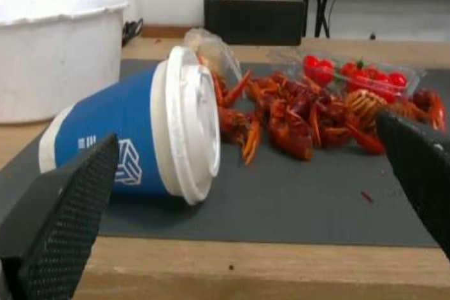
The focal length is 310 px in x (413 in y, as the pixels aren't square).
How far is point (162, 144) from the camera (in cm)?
19.6
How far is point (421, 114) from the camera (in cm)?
34.2
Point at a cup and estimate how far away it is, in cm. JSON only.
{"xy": [130, 139], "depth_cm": 20.4}
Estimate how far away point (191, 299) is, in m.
0.185
